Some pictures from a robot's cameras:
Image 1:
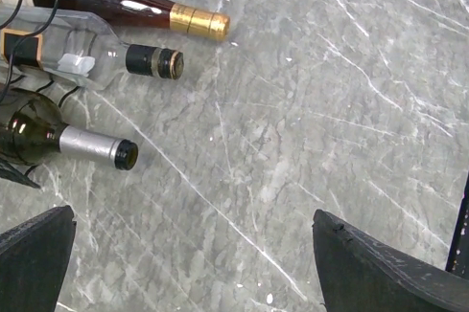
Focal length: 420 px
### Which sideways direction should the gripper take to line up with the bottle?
left

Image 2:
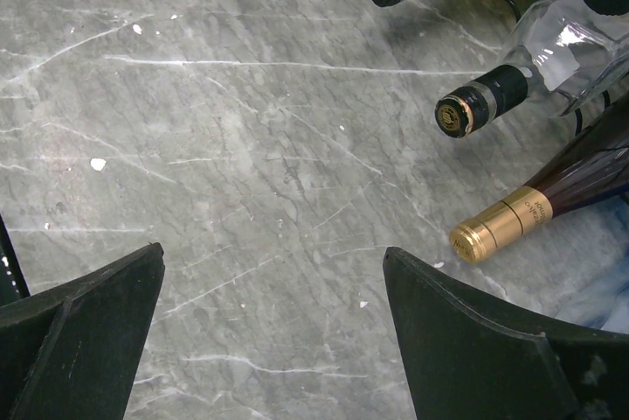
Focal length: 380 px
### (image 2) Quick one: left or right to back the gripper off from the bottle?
left

